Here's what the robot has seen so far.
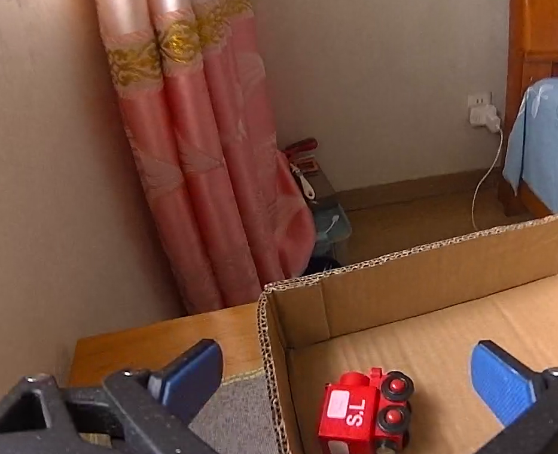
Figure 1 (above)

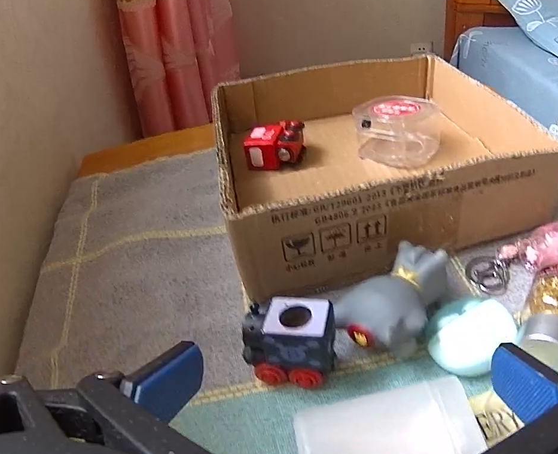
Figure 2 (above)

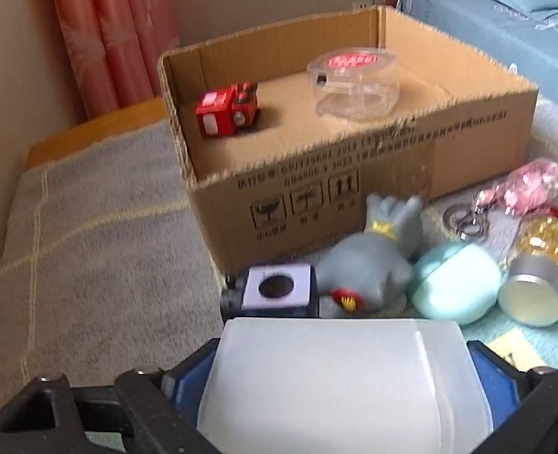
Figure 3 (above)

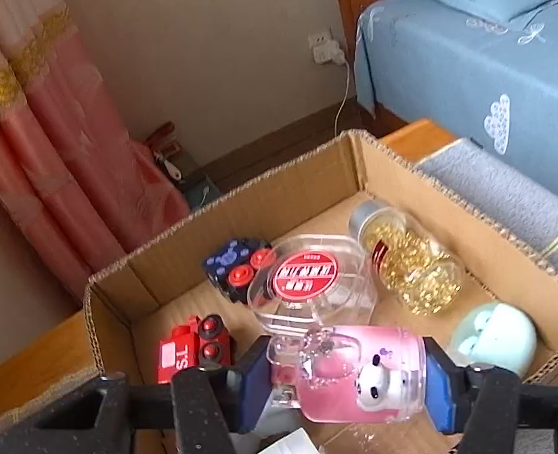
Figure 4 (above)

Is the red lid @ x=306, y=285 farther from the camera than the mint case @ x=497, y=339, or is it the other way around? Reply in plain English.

It's the red lid.

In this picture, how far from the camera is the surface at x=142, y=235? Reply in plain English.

I'd say 83.0 centimetres.

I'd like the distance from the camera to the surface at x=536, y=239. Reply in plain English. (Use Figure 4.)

About 31.8 centimetres from the camera.

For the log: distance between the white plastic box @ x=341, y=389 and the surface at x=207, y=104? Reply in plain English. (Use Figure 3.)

About 31.3 centimetres.

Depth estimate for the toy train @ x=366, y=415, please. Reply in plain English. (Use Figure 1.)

The toy train @ x=366, y=415 sits about 22.3 centimetres away.

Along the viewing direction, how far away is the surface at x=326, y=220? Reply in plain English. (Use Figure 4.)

Around 38.5 centimetres.

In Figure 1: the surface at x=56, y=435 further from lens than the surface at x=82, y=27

nope

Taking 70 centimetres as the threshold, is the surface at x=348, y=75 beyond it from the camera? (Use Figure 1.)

yep

